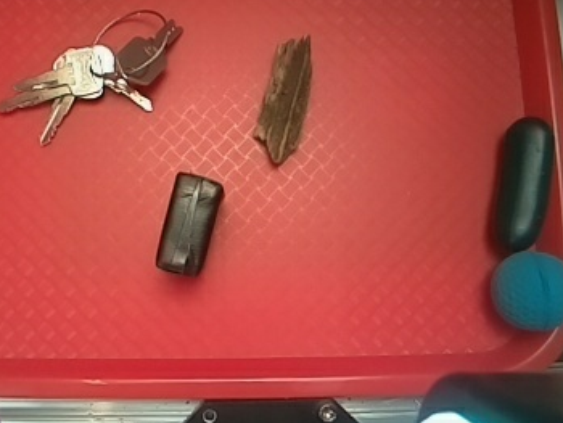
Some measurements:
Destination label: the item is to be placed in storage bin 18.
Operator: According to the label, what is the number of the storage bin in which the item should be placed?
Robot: Bin 18
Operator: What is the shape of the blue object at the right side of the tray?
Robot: Round, like a sphere
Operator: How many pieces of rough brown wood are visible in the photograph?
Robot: There is one piece of rough brown wood.
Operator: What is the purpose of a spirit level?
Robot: A spirit level is used to check whether a surface is perfectly horizontal or vertical.
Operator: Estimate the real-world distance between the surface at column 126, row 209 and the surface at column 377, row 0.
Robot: As the crow flies, the surface at column 126, row 209 to the surface at column 377, row 0 is 0.194 metres.
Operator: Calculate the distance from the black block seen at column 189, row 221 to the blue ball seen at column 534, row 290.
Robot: The distance separating the black block seen at column 189, row 221 and the blue ball seen at column 534, row 290 is roughly 0.180 metres.
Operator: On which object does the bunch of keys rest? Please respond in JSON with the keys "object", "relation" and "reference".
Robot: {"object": "bunch of keys", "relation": "on", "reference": "red tray"}
